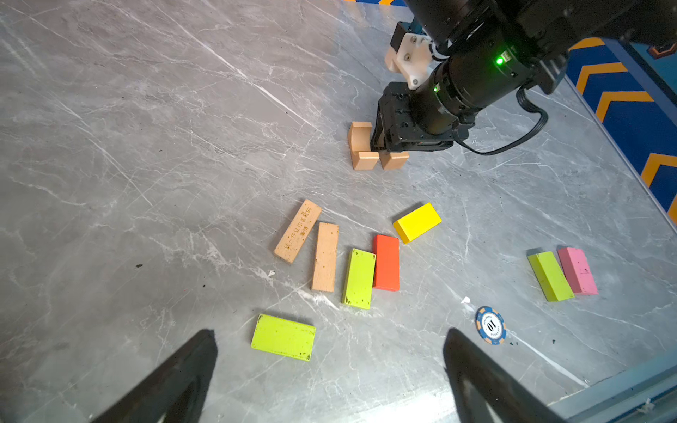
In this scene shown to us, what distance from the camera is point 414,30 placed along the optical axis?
0.28 meters

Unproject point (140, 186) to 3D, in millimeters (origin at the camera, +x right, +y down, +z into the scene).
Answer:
(-226, -23, 283)

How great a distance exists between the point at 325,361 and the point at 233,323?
0.10 meters

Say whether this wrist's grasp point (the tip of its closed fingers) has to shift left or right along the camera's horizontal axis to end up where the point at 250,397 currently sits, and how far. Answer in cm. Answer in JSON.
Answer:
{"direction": "left", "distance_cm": 7.6}

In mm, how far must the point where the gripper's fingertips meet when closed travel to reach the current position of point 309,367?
186

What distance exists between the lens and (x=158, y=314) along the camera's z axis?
0.24 metres

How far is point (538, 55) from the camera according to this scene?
165 mm

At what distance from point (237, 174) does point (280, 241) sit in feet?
0.35

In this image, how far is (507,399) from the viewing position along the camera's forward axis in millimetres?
63

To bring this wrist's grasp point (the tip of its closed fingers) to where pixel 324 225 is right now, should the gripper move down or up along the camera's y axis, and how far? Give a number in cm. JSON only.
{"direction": "up", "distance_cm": 3.0}

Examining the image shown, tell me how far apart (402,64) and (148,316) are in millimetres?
383

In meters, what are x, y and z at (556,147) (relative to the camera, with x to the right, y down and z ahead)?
(0.435, -0.107, 0.454)

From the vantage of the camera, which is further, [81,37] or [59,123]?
[81,37]

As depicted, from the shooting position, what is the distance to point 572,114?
507mm

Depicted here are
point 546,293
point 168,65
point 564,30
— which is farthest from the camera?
point 168,65

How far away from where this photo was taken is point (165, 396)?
66 mm

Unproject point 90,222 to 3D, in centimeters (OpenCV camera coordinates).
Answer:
(-26.1, 1.6, 25.9)

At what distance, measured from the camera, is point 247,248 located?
0.918 feet

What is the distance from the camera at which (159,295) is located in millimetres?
246

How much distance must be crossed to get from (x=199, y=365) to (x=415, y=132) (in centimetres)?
26.6

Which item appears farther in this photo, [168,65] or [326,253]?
[168,65]

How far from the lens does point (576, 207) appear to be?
40.4cm

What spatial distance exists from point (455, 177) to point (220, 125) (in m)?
0.36

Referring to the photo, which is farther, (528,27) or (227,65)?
(227,65)

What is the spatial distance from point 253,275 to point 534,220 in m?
0.43

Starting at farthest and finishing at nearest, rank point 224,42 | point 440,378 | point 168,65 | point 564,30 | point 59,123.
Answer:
point 224,42 > point 168,65 > point 59,123 > point 440,378 > point 564,30

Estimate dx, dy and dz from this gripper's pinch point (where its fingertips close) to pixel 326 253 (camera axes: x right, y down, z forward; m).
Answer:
(-0.004, 0.000, 0.186)
